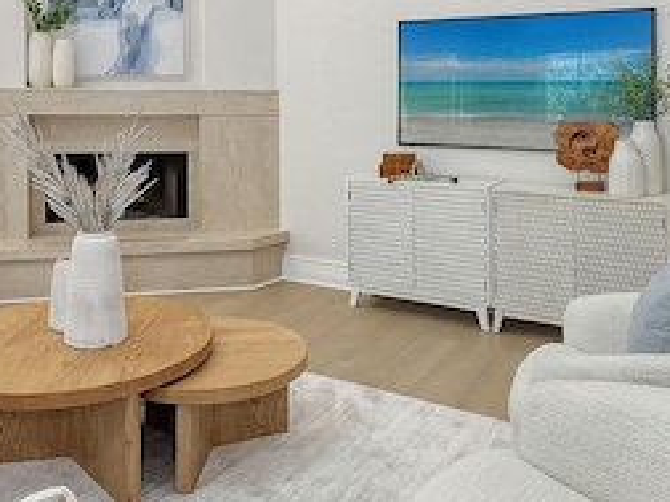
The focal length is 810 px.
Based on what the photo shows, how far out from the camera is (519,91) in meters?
4.85

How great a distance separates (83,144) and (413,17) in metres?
2.38

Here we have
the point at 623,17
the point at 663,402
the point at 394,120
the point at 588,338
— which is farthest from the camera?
the point at 394,120

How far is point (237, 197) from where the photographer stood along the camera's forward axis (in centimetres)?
574

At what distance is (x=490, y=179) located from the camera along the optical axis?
5024 millimetres

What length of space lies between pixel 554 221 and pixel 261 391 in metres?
2.34

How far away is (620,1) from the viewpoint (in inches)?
179

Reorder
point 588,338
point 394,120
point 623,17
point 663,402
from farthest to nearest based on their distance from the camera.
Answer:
1. point 394,120
2. point 623,17
3. point 588,338
4. point 663,402

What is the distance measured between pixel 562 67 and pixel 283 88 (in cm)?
194

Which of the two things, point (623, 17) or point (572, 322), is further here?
point (623, 17)

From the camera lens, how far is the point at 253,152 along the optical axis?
5.74 m

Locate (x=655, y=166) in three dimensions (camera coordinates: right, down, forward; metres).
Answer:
(1.62, -0.44, 4.42)

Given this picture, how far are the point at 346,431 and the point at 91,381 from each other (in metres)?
1.11

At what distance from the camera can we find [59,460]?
9.22ft

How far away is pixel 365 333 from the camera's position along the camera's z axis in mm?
4573

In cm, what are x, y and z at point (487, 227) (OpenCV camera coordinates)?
(82, -14, 466)

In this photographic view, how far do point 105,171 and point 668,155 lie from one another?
3.09m

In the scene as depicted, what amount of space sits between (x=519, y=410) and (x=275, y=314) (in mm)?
2998

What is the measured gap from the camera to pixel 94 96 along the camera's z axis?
531 centimetres

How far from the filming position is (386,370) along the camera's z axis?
3.94m

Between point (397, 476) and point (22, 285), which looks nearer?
point (397, 476)

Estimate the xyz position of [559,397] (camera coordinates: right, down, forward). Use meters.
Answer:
(0.49, 0.33, 1.91)

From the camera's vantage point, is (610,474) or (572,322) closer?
(610,474)
